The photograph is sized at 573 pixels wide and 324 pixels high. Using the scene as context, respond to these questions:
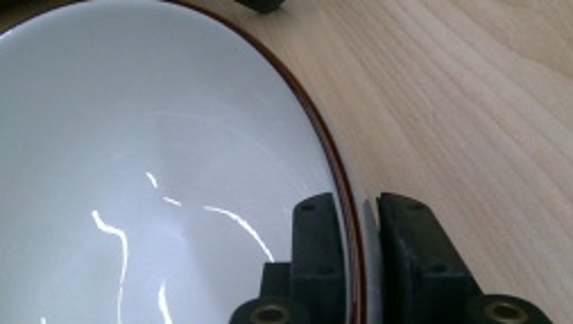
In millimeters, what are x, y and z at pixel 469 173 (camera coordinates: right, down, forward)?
(80, 5, 210)

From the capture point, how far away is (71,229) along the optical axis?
0.178m

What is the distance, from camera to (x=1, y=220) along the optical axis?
0.563 ft

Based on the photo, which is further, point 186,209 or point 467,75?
point 467,75

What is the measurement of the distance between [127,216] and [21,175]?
3.7cm

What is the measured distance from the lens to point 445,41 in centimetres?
23.9

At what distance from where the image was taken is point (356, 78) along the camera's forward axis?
23.7 centimetres

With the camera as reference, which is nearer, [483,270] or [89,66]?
[89,66]

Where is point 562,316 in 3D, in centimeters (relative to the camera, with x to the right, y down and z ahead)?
(11.0, 6.1, 18.4)

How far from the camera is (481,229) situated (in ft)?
0.654

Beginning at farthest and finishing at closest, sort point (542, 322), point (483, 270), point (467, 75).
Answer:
1. point (467, 75)
2. point (483, 270)
3. point (542, 322)

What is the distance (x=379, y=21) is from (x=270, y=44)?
0.055m

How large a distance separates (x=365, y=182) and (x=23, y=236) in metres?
0.134

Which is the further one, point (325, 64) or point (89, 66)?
point (325, 64)

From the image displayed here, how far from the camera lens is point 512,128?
0.709 feet

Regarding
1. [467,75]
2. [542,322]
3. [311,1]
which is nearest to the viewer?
[542,322]

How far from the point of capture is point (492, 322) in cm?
6.4

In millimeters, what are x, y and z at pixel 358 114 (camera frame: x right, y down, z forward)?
(34, -22, 230)

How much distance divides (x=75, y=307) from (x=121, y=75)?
0.086 meters

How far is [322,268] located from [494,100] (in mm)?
178

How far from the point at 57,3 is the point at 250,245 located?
0.187 metres

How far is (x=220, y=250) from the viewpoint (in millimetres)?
170

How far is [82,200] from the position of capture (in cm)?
17.6
